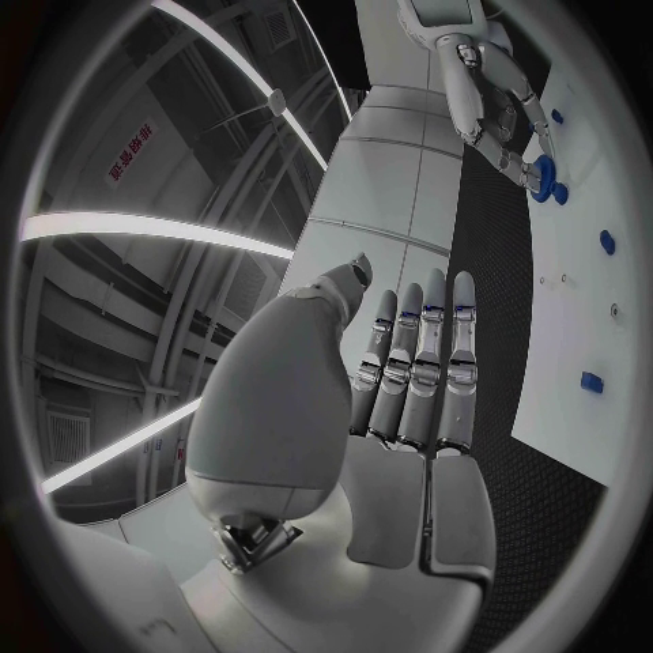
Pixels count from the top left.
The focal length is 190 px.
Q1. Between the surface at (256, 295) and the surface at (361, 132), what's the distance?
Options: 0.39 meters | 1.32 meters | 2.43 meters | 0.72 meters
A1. 2.43 meters

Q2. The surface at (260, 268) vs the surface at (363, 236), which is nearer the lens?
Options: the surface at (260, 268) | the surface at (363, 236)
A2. the surface at (363, 236)

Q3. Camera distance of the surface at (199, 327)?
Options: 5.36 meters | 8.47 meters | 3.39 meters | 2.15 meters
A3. 2.15 meters

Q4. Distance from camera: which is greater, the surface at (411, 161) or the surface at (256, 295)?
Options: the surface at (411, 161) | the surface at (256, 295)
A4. the surface at (256, 295)

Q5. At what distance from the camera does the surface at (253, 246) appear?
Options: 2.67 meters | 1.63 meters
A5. 1.63 meters

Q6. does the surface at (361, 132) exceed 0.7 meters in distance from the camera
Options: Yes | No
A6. Yes

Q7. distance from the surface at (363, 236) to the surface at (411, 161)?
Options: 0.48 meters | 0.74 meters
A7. 0.74 meters

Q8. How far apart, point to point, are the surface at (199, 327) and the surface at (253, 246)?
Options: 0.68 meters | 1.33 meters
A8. 1.33 meters

